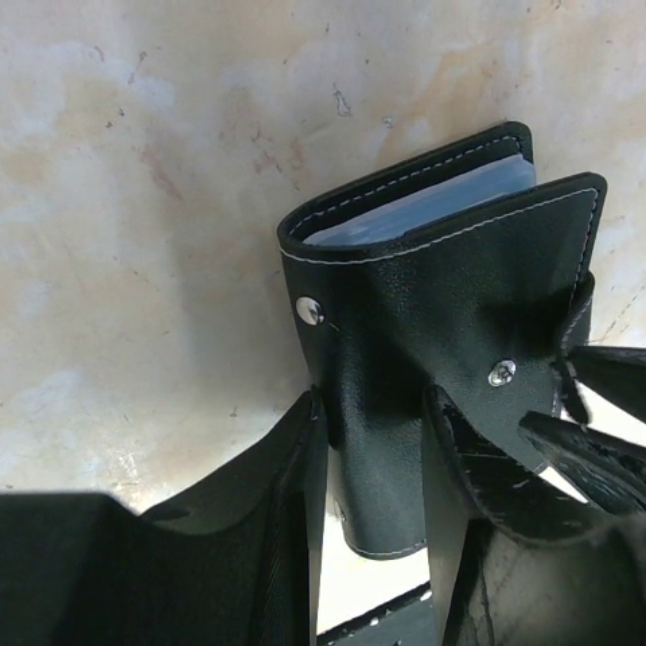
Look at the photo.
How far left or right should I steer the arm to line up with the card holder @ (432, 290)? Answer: Right 13 mm
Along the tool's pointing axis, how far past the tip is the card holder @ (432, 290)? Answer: 7 mm
